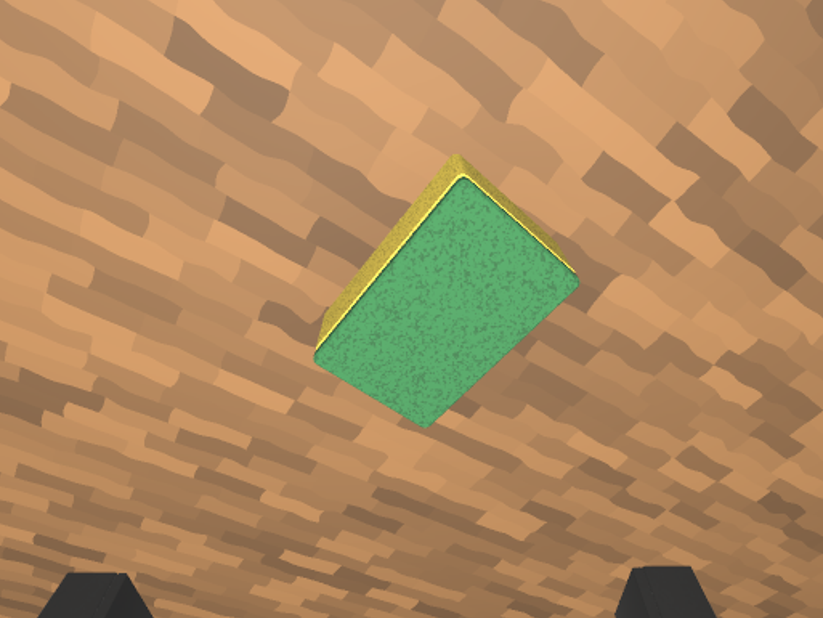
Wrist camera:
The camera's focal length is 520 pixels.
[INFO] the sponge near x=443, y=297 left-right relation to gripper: Right.
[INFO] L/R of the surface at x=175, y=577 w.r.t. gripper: Left.
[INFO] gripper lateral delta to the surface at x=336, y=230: 3 centimeters left.
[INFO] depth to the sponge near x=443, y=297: 20 centimeters.
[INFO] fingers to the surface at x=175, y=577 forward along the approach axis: 15 centimeters.
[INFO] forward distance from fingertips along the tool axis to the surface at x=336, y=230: 16 centimeters.
